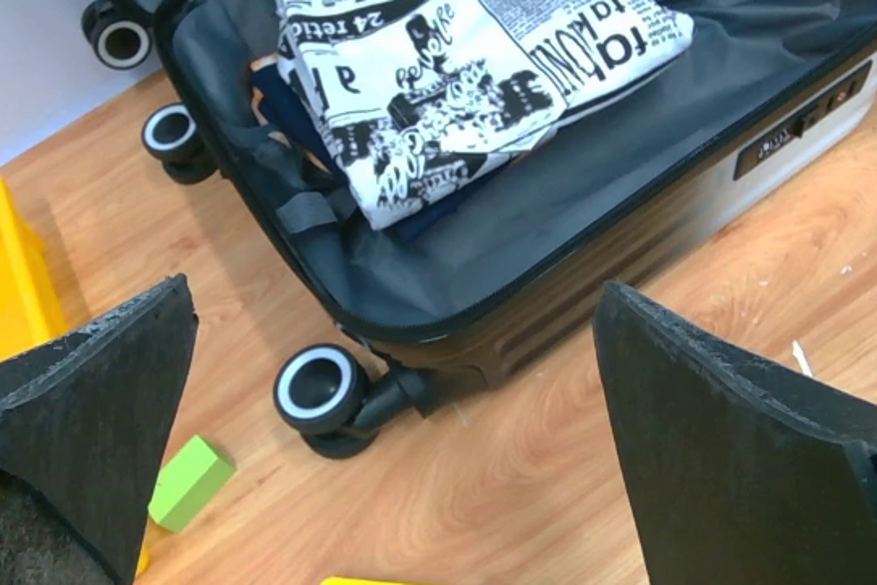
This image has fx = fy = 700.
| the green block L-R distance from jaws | left 125 millimetres |
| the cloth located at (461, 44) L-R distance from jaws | right 41 millimetres |
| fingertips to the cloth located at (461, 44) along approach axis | 303 millimetres |
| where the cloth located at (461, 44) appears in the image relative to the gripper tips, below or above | above |
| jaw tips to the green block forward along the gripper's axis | 63 millimetres |
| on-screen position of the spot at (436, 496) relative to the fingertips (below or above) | below |
